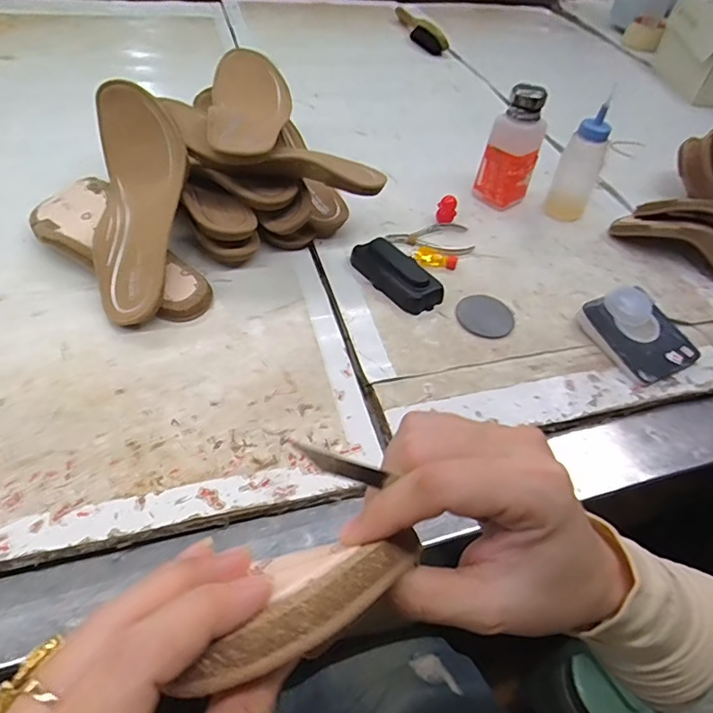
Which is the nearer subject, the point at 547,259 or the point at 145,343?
the point at 145,343

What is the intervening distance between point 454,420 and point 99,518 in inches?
10.54

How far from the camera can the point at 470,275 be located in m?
0.568

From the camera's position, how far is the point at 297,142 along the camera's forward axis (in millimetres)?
652

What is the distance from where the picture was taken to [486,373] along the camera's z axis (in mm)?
470

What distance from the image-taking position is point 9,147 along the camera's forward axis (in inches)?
25.18

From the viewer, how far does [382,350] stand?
47.2 centimetres

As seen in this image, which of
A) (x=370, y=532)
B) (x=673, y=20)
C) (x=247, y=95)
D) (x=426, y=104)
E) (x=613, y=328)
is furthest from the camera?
(x=673, y=20)

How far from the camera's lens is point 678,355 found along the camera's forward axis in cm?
49.1

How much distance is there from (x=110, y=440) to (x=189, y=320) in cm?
13.9

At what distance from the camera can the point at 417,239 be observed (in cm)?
58.8

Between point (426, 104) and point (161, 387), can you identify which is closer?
point (161, 387)

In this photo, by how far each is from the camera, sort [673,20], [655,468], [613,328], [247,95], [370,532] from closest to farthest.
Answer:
[370,532] → [655,468] → [613,328] → [247,95] → [673,20]

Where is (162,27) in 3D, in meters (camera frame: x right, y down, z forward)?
(-0.400, -0.680, 1.043)

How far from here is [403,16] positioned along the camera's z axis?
109.9 centimetres

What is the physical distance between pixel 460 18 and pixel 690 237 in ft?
3.155

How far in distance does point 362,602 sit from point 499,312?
0.415 metres

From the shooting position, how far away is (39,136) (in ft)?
2.138

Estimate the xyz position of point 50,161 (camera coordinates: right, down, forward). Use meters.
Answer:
(-0.379, -0.242, 0.625)

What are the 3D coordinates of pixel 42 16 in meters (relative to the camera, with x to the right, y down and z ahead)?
(-0.612, -0.663, 0.984)

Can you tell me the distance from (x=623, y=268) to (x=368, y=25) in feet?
2.650

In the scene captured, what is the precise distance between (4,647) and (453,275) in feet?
1.613

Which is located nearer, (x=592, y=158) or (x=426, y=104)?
(x=592, y=158)
